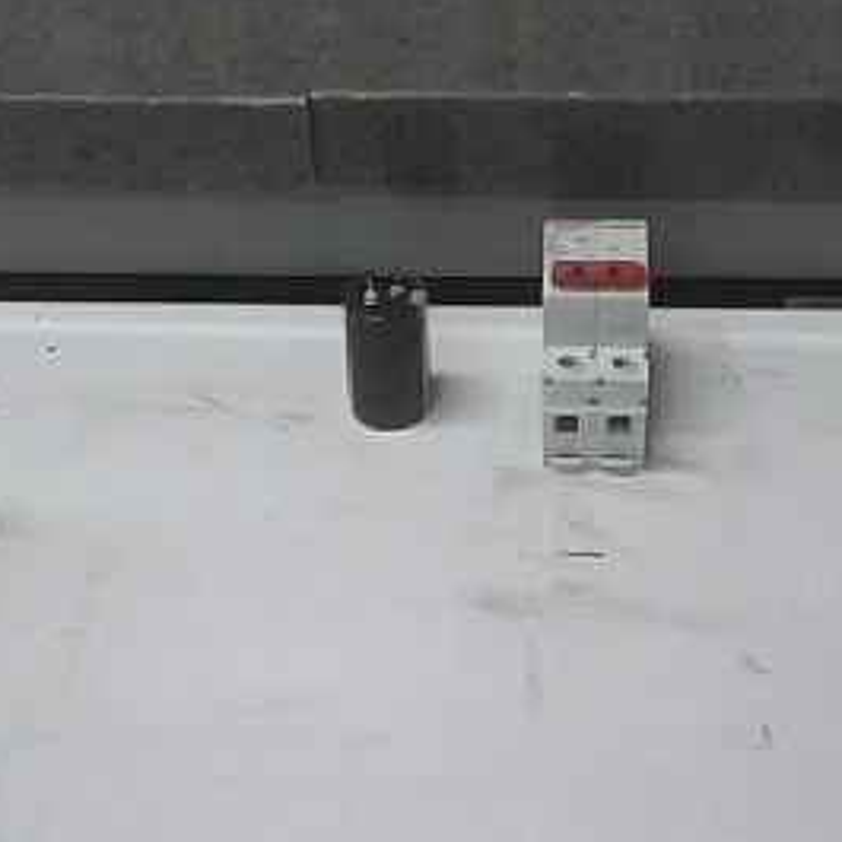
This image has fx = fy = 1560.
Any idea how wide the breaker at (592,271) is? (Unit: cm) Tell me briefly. The span of the breaker at (592,271) from edge to edge is 3.4 centimetres.
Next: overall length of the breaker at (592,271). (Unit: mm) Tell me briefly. In the real world, the longest dimension of the breaker at (592,271) is about 85 millimetres.
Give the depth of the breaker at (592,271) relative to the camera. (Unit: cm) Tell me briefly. The depth of the breaker at (592,271) is 52.1 centimetres.
